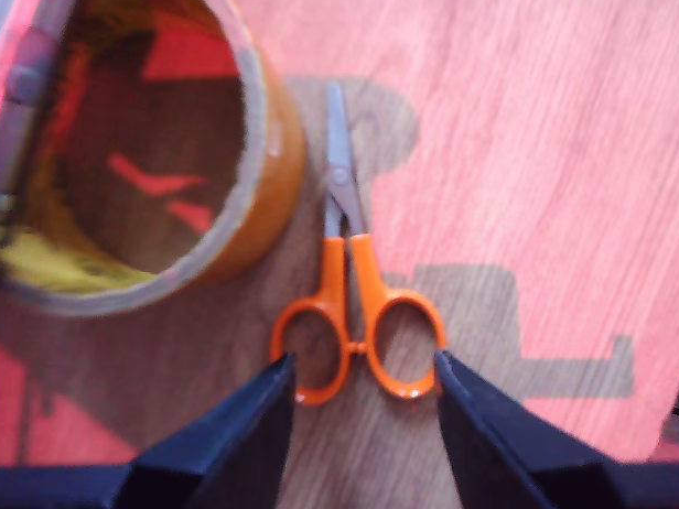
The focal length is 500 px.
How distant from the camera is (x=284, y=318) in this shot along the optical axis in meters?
0.15

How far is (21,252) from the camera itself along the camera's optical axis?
0.411 feet

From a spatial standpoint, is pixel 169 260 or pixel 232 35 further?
pixel 169 260

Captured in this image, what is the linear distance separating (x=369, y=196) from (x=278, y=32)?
0.06 meters

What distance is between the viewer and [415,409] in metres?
0.16

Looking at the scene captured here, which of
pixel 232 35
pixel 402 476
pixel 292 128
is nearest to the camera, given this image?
pixel 232 35

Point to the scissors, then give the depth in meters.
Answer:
[357, 285], 0.155 meters

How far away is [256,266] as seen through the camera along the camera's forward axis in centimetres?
16.0

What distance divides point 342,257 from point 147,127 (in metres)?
0.07

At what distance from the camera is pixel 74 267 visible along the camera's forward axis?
13.9cm

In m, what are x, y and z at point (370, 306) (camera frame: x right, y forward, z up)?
(0.009, 0.150, -0.016)

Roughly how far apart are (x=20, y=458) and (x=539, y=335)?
0.581 ft

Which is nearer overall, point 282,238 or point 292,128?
point 292,128

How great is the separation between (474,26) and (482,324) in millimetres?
90

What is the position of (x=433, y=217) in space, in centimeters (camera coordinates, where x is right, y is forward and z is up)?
(2.9, 15.3, 1.1)

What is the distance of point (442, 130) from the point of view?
0.15m

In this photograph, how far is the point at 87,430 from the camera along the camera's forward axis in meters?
0.17

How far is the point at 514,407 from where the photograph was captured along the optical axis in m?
0.10
